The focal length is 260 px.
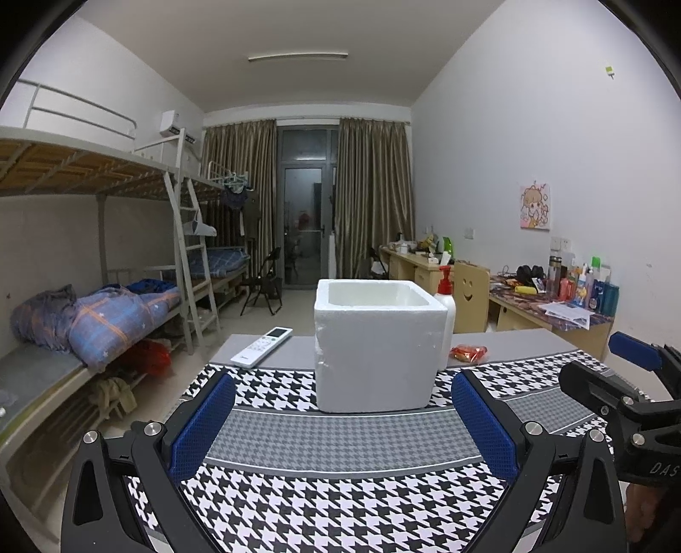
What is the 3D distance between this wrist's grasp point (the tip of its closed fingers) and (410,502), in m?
0.20

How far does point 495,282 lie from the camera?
1288 millimetres

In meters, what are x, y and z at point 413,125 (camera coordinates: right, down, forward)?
(1.124, -2.703, 3.397)

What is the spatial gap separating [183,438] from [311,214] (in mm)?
4077

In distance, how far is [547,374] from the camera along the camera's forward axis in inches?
15.97

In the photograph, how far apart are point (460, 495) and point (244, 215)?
3.57m

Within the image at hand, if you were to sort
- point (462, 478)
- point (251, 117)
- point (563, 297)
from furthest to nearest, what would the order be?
point (251, 117), point (563, 297), point (462, 478)

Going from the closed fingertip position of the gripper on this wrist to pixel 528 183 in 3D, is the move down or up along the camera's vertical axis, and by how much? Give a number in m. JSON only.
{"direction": "up", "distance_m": 0.797}

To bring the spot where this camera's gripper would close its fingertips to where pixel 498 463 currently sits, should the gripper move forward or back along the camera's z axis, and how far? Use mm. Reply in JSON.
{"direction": "back", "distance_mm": 68}

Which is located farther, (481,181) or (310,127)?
(310,127)

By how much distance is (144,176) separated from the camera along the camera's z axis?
1.40 meters

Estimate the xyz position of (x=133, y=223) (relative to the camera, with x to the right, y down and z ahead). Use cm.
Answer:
(-225.1, -77.7, 207.2)

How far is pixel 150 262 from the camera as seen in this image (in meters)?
2.46

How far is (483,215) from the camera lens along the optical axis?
196.5cm

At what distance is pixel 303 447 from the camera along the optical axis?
28.5cm

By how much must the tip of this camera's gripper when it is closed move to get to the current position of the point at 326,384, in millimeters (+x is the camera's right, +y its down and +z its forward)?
(-21, 84, 206)

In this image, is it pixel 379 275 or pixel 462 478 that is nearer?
pixel 462 478

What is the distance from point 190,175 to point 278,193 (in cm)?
209.3

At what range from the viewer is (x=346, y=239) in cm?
379.2

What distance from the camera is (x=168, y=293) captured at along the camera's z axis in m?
1.55

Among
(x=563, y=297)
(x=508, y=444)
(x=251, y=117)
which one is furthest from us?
(x=251, y=117)

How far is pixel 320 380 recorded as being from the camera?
33.6 centimetres

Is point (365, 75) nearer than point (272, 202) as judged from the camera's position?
Yes

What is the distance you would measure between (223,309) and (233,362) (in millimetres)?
2922

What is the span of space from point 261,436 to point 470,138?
2715 mm

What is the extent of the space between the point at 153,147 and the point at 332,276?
3207mm

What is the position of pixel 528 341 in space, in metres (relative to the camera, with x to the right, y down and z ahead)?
(0.503, 0.123, 0.570)
